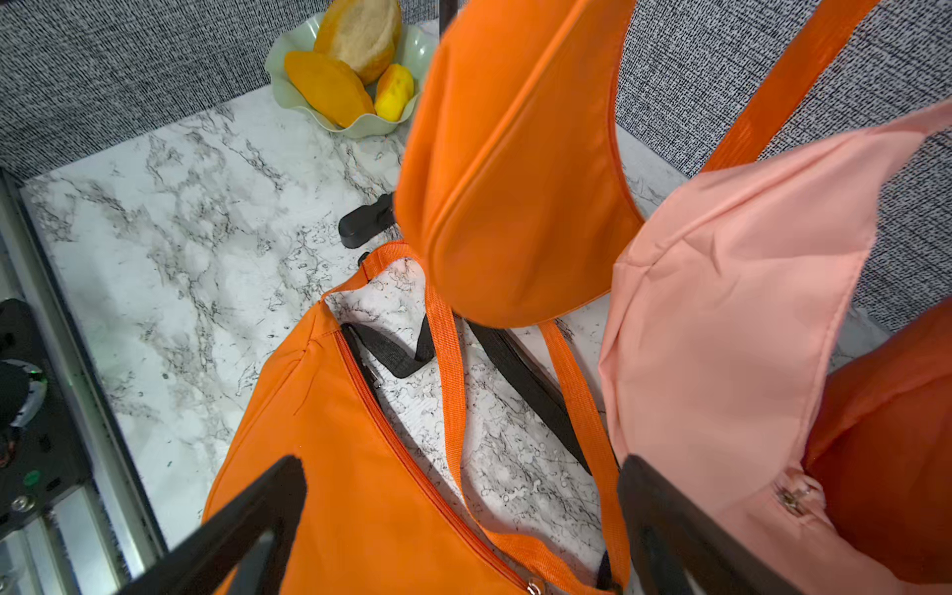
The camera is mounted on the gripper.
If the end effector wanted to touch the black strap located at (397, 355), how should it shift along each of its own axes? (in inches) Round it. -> left 3, then down 5, then forward 8
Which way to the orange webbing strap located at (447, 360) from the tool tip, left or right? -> left
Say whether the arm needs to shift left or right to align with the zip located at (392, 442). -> left
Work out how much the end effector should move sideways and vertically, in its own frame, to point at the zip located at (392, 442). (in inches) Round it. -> left 3, then down 6
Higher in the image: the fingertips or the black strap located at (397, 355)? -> the black strap located at (397, 355)
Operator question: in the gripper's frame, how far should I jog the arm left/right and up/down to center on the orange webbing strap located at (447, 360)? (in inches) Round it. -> left 1, then down 5
